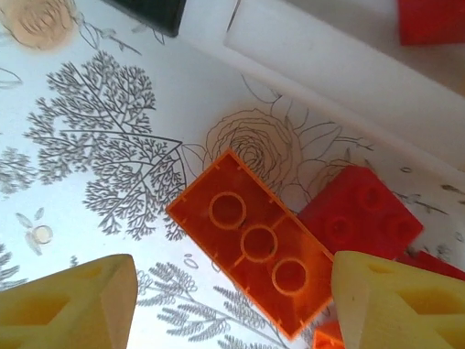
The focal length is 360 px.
fingertips to the orange lego @ (x=229, y=212) under 4.6 cm? -> Yes.
how much left or right till im lined up with the red lego @ (x=357, y=215) -> Right: 4.5 cm.
If the hand keeps moving straight where it points, how far until the fingertips are level with the red lego @ (x=357, y=215)? -> 3.4 cm.
